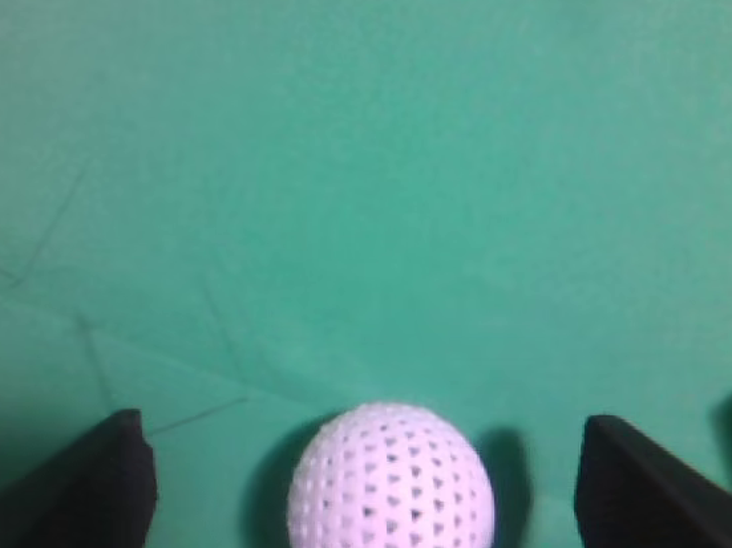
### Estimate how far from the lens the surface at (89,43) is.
Approx. 0.161 m

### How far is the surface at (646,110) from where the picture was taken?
Approx. 0.148 m

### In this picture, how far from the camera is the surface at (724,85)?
Approx. 0.146 m

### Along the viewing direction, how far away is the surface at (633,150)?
Approx. 0.148 m

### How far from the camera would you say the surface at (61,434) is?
Approx. 0.161 m

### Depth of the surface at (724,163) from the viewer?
Approx. 0.147 m

